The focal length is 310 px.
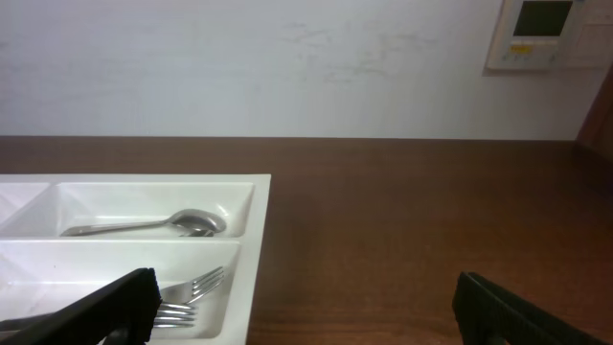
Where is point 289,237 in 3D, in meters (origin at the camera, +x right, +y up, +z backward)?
(-0.016, -0.077, -0.365)

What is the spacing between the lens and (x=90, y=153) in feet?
1.803

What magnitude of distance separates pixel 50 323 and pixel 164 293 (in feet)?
0.820

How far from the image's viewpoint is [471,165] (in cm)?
52.8

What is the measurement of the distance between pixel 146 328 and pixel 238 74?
53.1cm

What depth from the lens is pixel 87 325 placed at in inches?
2.57

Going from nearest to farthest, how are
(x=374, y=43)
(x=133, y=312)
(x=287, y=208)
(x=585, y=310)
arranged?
(x=133, y=312) → (x=585, y=310) → (x=287, y=208) → (x=374, y=43)

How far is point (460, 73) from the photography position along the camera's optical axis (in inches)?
22.22

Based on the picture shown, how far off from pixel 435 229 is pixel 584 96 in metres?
0.475

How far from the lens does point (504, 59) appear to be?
1.813 feet

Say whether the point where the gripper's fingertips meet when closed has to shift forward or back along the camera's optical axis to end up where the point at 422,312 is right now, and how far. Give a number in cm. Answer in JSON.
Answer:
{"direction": "forward", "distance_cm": 18.3}

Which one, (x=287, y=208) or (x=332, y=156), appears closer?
(x=287, y=208)

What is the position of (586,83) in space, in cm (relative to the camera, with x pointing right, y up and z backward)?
(52.7, 16.3, -57.4)

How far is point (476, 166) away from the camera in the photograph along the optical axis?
52.5 centimetres

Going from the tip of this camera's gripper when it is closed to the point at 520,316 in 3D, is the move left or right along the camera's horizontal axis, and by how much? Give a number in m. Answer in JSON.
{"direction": "right", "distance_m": 0.047}

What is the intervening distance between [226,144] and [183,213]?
0.235 m

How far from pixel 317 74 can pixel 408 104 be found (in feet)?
0.603

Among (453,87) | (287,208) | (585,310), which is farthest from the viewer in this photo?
(453,87)

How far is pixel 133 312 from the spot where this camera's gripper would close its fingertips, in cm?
4.7

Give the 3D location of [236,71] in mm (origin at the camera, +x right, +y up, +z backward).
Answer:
(-123, 181, -563)

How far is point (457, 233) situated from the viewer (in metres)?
0.373

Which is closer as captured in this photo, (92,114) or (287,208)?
(287,208)

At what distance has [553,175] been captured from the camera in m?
0.497

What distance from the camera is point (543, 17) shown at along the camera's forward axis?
0.521 meters

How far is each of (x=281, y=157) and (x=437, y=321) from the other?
1.158 feet

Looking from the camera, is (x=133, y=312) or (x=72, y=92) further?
(x=72, y=92)

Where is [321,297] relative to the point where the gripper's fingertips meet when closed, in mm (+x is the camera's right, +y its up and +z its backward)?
(17, -84, -197)
